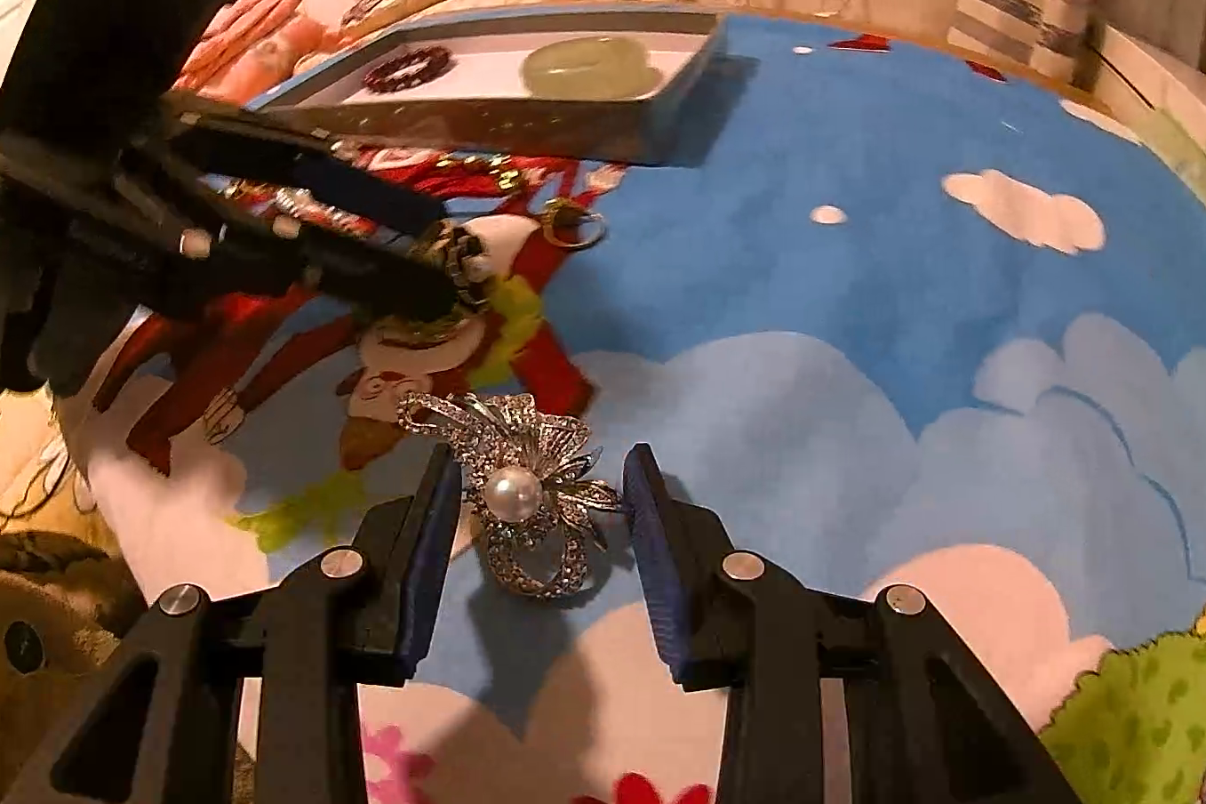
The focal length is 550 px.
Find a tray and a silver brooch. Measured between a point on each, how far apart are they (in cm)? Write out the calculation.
Tray: pixel (480, 103), depth ~ 24.7 cm
Silver brooch: pixel (524, 461), depth ~ 11.0 cm
Offset in the image plane ~ 13.8 cm
Depth offset = 24.7 - 11.0 = 13.7 cm
Distance = sqrt(offset in the image plane**2 + depth offset**2) = sqrt(13.8**2 + 13.7**2) = 19.4 cm
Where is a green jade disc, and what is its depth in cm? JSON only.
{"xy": [608, 79], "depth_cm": 28.3}
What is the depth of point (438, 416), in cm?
12.0
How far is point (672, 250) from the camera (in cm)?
18.8
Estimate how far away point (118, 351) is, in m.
0.213
